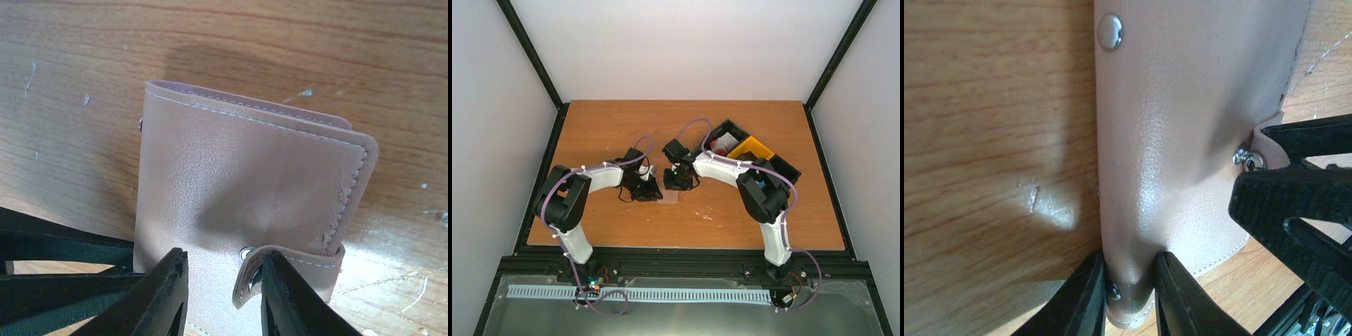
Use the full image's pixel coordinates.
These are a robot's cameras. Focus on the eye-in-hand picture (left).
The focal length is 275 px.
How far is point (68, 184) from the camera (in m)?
0.152
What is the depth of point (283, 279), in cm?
7.0
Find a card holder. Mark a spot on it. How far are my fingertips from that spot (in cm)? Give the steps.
Where the fingertips would meet: pixel (227, 260), depth ≈ 9.6 cm
Card holder: pixel (238, 189), depth ≈ 9.0 cm
Forward = object depth - fingertip depth = 9.0 - 9.6 = -0.6 cm
Right of the fingertips ≈ 0.3 cm
Down from the fingertips ≈ -2.5 cm
Distance = √(forward² + right² + down²) = √((-0.6)² + 0.3² + (-2.5)²) = 2.6 cm
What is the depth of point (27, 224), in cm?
11.0
